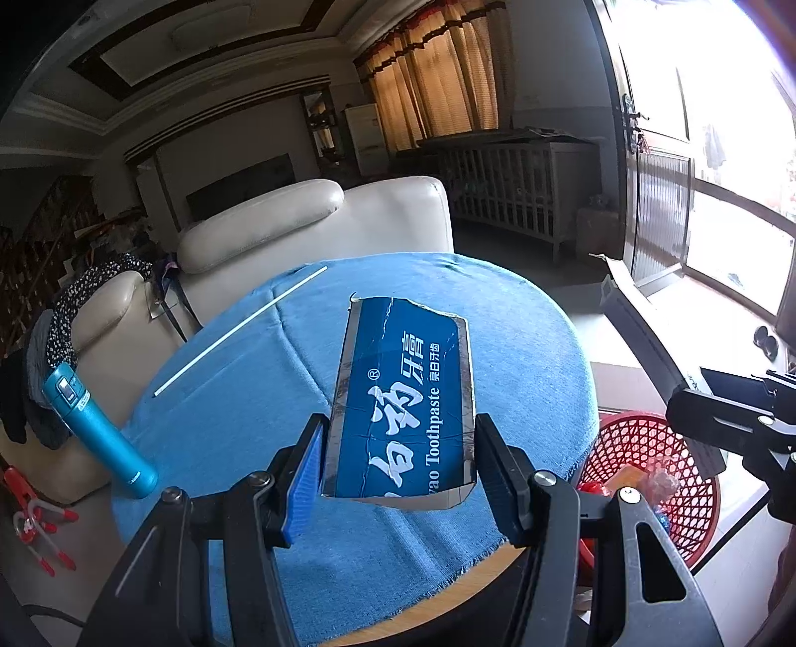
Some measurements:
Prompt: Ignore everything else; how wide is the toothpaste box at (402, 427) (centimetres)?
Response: 5.3 centimetres.

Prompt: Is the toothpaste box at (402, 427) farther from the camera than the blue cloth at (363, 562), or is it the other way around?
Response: The blue cloth.

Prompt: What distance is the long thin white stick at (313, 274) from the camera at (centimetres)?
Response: 79.3 centimetres.

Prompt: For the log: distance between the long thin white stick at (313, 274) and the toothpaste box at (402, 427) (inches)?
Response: 29.7 inches.

